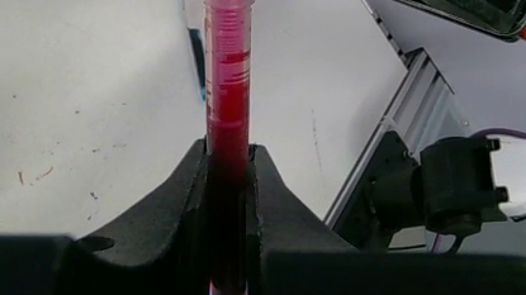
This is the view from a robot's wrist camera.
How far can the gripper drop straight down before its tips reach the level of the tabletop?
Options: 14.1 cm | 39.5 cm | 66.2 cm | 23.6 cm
23.6 cm
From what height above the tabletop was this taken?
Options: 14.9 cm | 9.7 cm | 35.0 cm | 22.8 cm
35.0 cm
